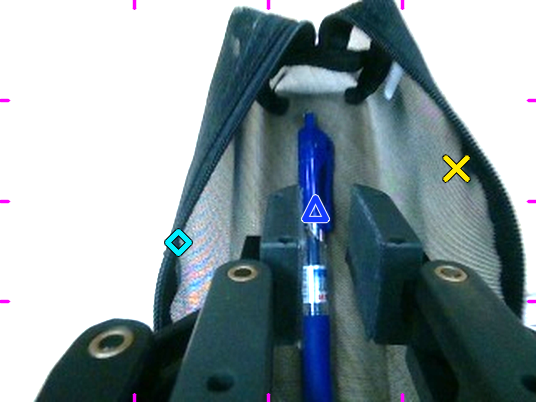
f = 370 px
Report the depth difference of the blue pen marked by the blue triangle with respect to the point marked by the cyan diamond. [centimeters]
~7.9 centimeters
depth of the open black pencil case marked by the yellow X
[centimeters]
~11.3 centimeters
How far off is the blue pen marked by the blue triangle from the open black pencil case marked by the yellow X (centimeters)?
~6.4 centimeters
